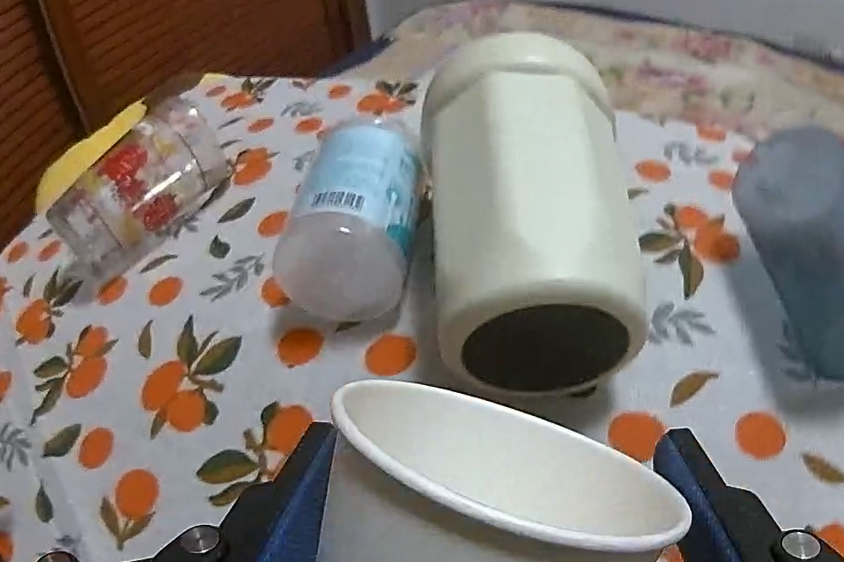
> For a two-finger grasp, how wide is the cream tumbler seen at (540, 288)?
6.6 centimetres.
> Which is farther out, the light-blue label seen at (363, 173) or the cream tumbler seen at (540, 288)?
The light-blue label.
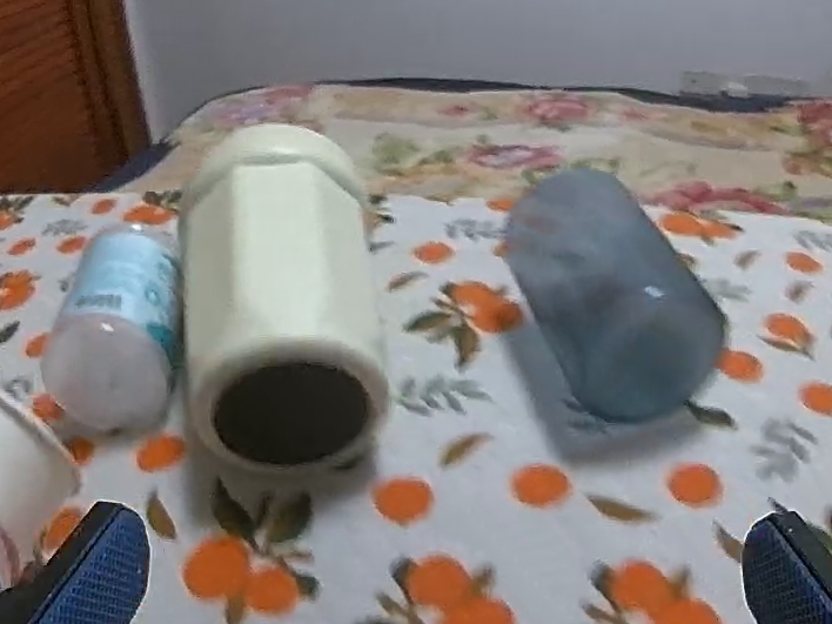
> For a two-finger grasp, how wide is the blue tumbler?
6.1 centimetres.
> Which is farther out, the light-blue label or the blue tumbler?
The light-blue label.
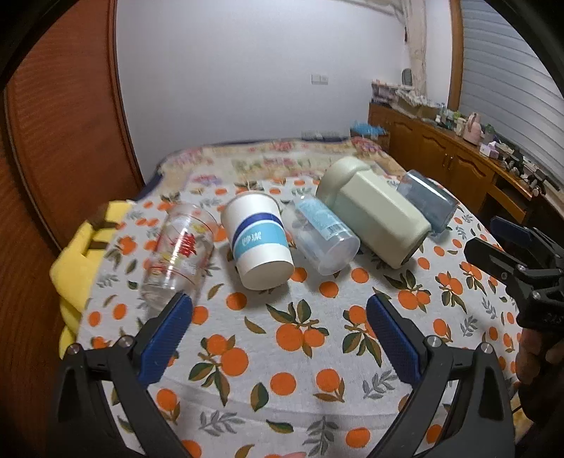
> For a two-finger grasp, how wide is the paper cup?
5.4 centimetres.
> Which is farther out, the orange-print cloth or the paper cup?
The paper cup.
